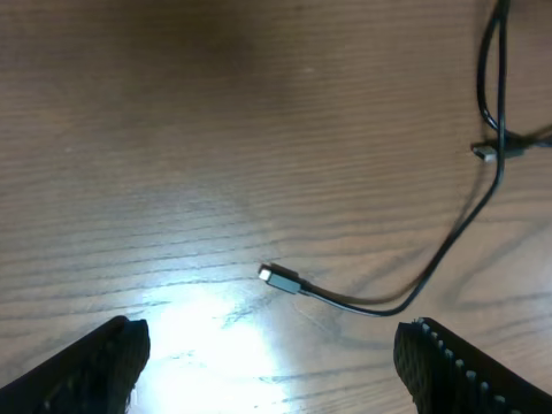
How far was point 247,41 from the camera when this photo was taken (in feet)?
0.708

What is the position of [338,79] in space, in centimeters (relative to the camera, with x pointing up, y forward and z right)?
(7.9, 23.3, 3.9)

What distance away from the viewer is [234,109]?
8.61 inches

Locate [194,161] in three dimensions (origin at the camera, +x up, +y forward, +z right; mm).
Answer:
(26, 217, -47)

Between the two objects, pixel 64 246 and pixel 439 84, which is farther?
pixel 439 84

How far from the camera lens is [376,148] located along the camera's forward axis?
9.69 inches

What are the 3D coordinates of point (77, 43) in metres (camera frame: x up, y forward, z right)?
(0.086, 0.193, -0.104)

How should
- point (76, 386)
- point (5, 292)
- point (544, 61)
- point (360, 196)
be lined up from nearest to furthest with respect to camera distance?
point (76, 386), point (5, 292), point (360, 196), point (544, 61)

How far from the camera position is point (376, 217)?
0.253m

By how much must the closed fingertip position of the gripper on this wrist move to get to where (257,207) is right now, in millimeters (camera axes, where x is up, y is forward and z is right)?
(33, 135, -10)

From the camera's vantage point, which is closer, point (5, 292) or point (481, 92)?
point (5, 292)

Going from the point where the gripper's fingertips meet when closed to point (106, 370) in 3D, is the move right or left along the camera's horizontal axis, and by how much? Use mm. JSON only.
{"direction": "left", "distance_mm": 35}

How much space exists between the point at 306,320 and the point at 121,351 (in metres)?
0.177

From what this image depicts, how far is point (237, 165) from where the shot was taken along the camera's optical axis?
224mm

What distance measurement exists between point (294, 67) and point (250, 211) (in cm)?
9.1

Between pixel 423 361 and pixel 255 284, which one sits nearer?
pixel 423 361

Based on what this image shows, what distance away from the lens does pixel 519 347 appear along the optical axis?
0.993 ft

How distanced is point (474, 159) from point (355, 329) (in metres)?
0.148

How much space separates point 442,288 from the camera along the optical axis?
0.275 m

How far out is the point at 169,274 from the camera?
221mm

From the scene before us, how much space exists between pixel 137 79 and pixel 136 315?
5.31 inches

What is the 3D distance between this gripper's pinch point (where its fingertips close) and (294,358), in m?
0.170

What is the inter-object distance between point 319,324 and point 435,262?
0.096 metres

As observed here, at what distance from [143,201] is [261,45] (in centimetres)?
11.4

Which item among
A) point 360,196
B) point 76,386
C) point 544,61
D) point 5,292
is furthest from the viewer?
point 544,61

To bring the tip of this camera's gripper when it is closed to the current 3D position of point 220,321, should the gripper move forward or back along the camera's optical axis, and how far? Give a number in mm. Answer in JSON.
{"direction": "forward", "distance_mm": 138}

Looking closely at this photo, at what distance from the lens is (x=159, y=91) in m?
0.207
